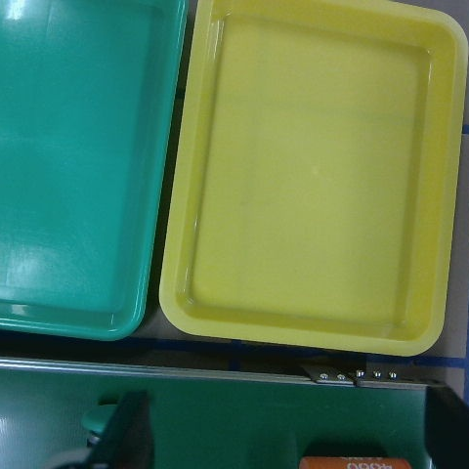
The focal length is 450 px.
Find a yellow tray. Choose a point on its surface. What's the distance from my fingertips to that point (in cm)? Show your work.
Where the fingertips would meet: at (283, 398), depth ≈ 16.0 cm
Yellow tray: at (312, 210), depth ≈ 44.2 cm
Ahead = object depth - fingertip depth = 44.2 - 16.0 = 28.2 cm
Right of the fingertips ≈ 4.9 cm
Down from the fingertips ≈ -8.1 cm
Total distance = √(ahead² + right² + down²) = √(28.2² + 4.9² + (-8.1)²) = 29.7 cm
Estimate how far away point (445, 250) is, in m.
0.43
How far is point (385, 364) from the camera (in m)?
0.44
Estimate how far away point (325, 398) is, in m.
0.37
